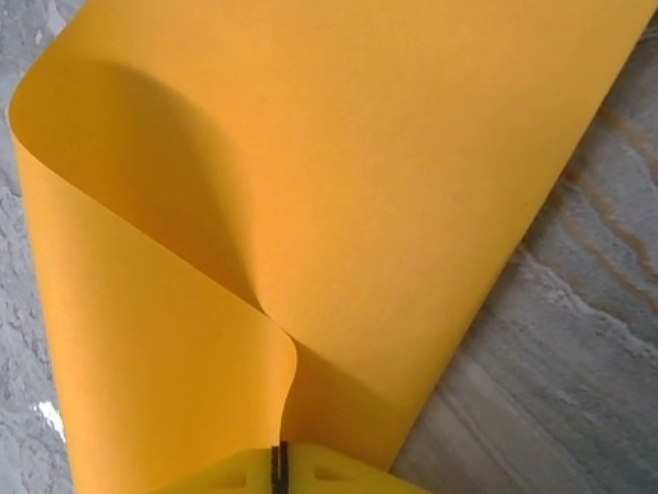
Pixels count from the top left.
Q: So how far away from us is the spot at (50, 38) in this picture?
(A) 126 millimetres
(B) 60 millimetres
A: (A) 126 millimetres
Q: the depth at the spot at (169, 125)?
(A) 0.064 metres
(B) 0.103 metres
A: (B) 0.103 metres
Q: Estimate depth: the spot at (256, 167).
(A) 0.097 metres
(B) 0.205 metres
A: (A) 0.097 metres
